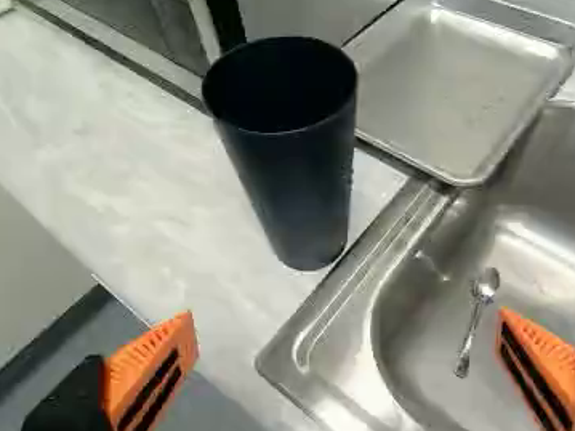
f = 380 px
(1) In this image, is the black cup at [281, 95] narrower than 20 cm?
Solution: Yes.
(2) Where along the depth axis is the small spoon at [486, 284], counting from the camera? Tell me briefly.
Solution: The small spoon at [486, 284] lies at roughly 53.9 cm from the camera.
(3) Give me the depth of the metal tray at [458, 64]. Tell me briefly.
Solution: Measured from the camera, the metal tray at [458, 64] is 49.3 cm away.
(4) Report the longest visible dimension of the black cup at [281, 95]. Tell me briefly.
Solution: The longest measurement of the black cup at [281, 95] is around 15.4 cm.
